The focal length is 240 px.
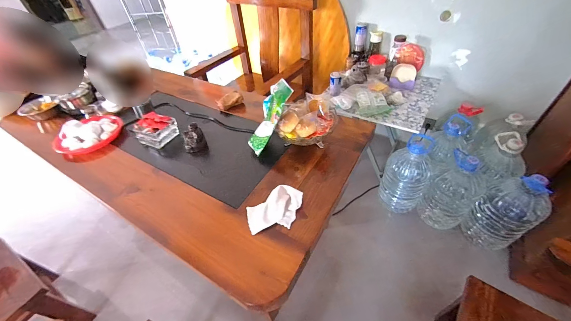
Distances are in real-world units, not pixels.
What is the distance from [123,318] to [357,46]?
2023 mm

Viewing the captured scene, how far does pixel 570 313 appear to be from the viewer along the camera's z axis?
1063 millimetres

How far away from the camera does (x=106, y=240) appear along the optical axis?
1528 millimetres

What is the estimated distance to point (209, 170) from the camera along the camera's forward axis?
87.6 centimetres

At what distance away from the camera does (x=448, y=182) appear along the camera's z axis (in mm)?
1157

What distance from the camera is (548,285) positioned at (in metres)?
1.09

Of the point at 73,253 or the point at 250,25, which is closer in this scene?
the point at 73,253

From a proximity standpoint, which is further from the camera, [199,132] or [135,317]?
[135,317]

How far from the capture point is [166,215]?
2.435ft

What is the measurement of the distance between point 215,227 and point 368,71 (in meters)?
1.27

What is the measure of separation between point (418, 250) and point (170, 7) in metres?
2.80

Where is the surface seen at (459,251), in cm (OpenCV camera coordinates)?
(93.5, 48.9, 128.8)

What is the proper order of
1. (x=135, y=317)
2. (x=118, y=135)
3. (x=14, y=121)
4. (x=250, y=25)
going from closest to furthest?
(x=118, y=135), (x=14, y=121), (x=135, y=317), (x=250, y=25)

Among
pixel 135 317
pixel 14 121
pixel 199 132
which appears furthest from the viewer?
pixel 135 317

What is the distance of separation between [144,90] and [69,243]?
3.470ft

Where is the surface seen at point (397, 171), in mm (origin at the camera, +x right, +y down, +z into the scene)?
(591, 56, 1271)

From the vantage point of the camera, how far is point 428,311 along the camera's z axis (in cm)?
131.3

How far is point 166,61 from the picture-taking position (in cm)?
232.6

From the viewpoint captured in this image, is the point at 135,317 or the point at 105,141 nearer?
the point at 105,141

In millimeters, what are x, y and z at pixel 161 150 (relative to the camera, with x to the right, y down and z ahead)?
(-497, -38, 965)

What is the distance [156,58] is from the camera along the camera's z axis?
7.597ft

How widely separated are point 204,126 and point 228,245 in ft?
2.00

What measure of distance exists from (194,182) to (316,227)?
45.7 centimetres
